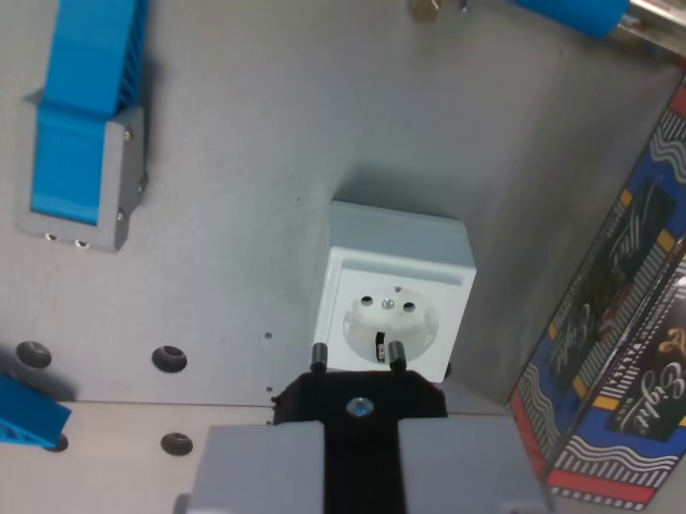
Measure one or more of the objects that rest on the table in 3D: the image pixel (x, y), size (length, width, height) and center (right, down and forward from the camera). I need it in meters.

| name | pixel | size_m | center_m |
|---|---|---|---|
| white power socket | [407, 278] | [0.060, 0.059, 0.050] | [0.020, 0.013, 0.290] |

